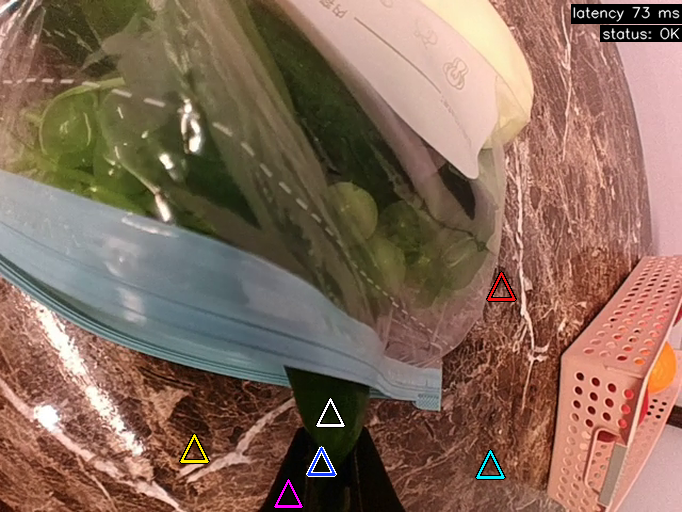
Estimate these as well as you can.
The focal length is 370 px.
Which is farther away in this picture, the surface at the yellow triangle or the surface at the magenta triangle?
surface at the yellow triangle
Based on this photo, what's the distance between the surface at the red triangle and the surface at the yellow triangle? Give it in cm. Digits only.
18.8
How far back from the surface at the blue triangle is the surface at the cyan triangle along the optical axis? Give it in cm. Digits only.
14.8
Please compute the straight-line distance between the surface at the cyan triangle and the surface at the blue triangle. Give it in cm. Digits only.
22.1
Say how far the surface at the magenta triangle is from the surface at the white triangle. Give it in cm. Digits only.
2.6
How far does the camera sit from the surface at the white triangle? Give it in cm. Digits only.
8.4
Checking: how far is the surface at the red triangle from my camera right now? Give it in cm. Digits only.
20.6
